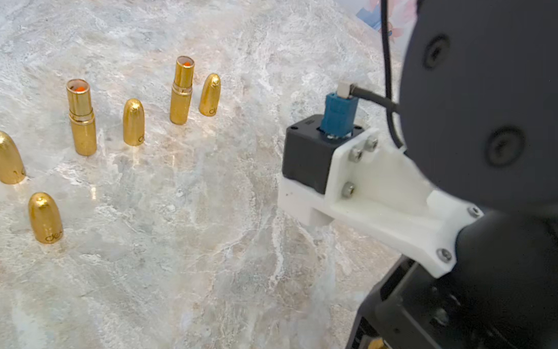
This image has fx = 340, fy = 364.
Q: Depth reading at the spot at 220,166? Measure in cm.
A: 33.0
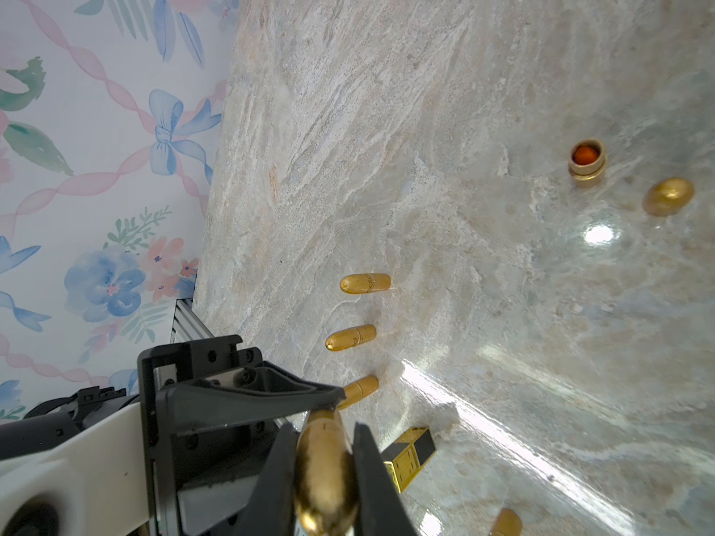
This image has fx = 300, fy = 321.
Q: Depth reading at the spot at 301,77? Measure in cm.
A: 41.7
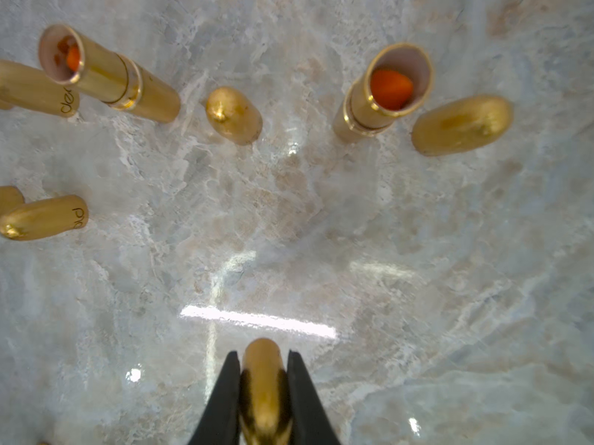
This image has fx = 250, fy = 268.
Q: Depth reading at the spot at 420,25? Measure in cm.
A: 11.8
